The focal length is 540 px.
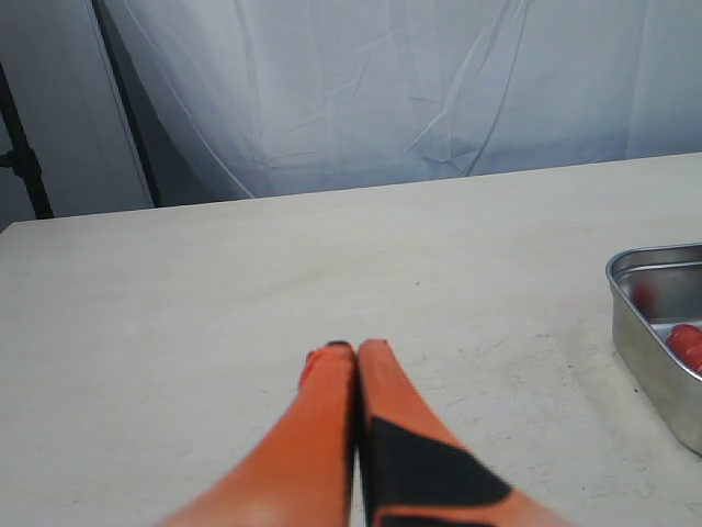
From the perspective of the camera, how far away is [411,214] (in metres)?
0.613

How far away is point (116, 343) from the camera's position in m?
0.455

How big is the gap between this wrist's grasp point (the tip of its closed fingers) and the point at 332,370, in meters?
0.022

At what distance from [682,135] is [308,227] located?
532 mm

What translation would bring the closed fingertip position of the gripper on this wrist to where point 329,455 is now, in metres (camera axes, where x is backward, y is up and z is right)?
(0.046, 0.002, -0.004)

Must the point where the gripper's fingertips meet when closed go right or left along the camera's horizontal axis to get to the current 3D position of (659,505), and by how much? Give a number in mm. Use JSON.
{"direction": "right", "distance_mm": 163}

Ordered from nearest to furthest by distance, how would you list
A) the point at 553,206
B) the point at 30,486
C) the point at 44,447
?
the point at 30,486 → the point at 44,447 → the point at 553,206

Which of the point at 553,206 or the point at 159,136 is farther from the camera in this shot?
the point at 159,136

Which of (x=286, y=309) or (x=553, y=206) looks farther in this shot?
(x=553, y=206)

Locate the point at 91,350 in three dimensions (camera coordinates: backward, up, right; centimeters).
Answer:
(-44.9, -9.2, -21.2)

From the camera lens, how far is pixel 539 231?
55.6 centimetres

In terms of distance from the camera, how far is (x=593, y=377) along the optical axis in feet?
1.224

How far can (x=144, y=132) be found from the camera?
1.038 m

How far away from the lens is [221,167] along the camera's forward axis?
77.1 centimetres

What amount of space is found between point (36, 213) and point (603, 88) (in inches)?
30.59

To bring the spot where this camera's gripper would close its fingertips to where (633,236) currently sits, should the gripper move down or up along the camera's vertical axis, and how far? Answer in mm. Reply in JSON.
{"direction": "up", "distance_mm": 34}

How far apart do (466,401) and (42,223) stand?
57.8cm

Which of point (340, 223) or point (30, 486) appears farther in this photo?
point (340, 223)

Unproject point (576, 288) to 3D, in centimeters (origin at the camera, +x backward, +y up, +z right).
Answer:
(-46.4, -4.2, 19.4)

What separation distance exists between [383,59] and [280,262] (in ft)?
1.000

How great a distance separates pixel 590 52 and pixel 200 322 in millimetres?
572

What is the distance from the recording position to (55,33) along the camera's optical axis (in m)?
0.926

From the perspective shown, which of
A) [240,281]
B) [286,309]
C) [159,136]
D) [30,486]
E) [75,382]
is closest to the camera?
[30,486]

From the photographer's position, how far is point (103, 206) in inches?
43.24

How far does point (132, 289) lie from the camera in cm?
52.6

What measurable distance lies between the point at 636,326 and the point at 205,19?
0.569 m

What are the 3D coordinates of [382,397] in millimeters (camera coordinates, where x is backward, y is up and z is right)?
(-90, -26, 5)
